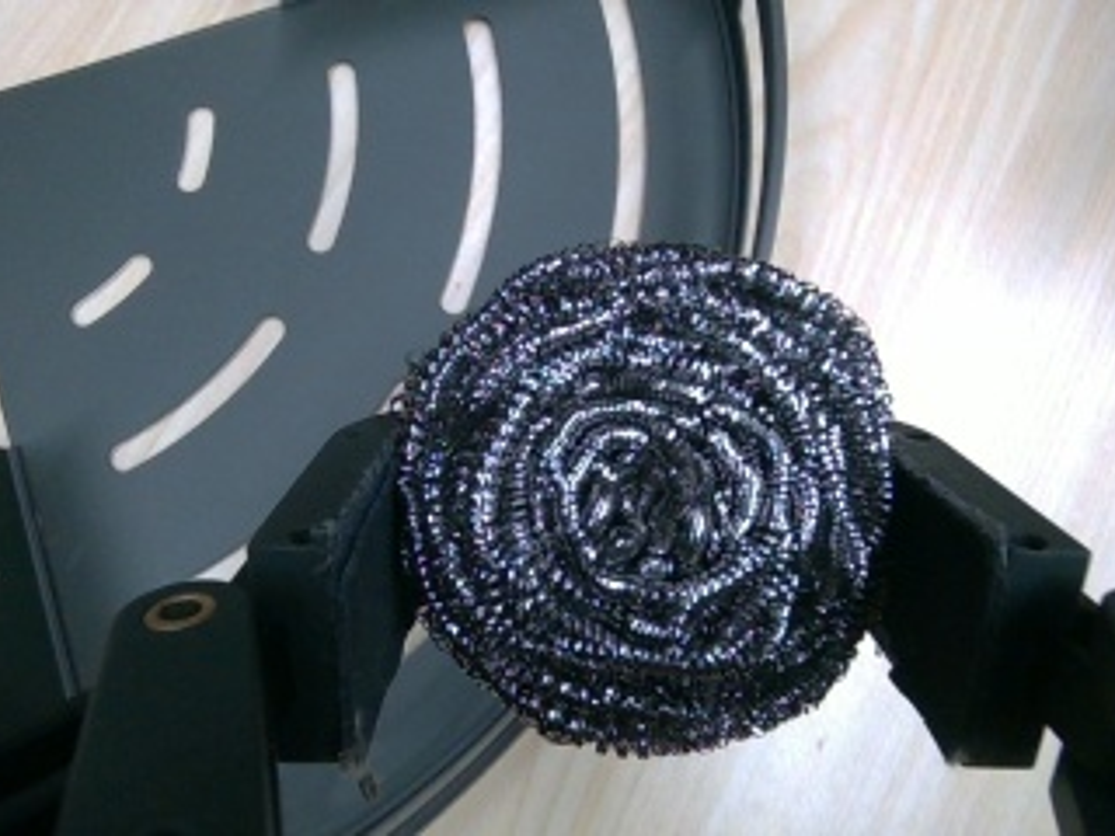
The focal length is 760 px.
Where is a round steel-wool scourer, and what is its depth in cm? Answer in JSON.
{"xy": [646, 447], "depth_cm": 8.1}
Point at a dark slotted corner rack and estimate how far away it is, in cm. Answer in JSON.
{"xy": [50, 534], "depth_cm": 19.2}
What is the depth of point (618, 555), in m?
0.08
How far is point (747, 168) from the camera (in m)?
0.21
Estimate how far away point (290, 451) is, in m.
0.20
